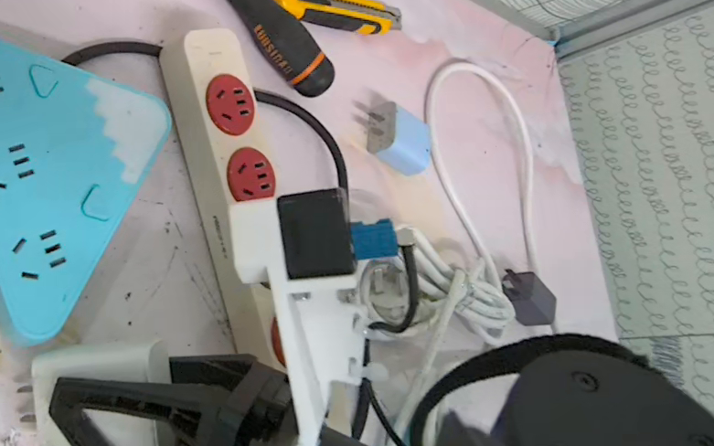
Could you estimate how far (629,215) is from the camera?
0.871 m

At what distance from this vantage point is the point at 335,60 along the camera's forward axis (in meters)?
0.528

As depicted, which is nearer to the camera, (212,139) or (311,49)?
(212,139)

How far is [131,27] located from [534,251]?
45.6 centimetres

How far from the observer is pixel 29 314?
249 mm

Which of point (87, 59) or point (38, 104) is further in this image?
point (87, 59)

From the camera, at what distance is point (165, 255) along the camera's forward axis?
1.186ft

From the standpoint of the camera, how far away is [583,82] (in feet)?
3.018

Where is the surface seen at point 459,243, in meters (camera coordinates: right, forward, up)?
(0.078, 0.603, -0.012)

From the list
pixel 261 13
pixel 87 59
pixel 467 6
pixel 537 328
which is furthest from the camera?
pixel 467 6

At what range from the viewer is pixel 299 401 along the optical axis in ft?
0.816

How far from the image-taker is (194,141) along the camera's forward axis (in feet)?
1.213

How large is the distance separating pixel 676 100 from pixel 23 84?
0.775m

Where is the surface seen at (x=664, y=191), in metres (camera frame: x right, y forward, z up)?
(0.321, 0.853, 0.044)

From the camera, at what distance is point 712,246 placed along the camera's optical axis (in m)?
0.822

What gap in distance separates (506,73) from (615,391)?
1.862ft

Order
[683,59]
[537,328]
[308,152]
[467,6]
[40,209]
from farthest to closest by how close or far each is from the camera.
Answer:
[683,59]
[467,6]
[537,328]
[308,152]
[40,209]

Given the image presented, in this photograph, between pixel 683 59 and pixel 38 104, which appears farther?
pixel 683 59

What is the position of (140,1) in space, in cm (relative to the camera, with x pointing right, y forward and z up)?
(-13.9, 37.9, 13.7)

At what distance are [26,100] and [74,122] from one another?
26 millimetres

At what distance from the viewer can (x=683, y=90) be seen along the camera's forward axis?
33.53 inches

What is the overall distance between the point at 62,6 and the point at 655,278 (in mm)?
725

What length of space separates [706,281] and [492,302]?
34.5 cm
